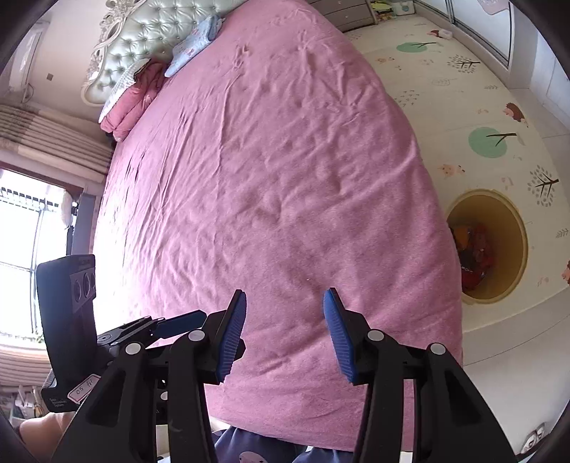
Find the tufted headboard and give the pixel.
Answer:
(143, 36)

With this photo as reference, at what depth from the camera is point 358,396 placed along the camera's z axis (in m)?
0.221

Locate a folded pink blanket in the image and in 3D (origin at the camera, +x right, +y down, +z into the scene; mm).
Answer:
(132, 103), at (-1109, -991, 1077)

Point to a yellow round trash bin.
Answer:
(506, 246)

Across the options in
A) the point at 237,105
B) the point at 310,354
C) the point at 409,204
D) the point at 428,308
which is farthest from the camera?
the point at 237,105

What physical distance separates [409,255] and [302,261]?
15.2 cm

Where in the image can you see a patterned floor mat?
[463,107]

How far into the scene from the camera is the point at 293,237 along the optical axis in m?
0.332

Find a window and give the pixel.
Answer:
[21, 249]

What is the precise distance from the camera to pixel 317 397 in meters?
0.247

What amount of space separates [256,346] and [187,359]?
0.952 feet

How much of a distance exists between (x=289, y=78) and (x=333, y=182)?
31.0 centimetres

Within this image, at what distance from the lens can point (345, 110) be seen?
33.0 cm

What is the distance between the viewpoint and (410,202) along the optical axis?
256 millimetres

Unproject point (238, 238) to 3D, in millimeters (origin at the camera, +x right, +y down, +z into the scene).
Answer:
(-83, -2, 393)

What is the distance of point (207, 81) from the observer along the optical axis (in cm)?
66.3

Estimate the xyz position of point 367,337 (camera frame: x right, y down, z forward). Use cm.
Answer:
(3.4, 4.0, 7.8)

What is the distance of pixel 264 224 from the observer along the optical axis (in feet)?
1.202

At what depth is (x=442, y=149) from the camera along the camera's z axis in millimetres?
653

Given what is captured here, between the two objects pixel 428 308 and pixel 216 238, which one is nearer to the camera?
pixel 428 308

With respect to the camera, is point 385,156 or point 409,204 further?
point 385,156

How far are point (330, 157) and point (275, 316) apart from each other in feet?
0.867
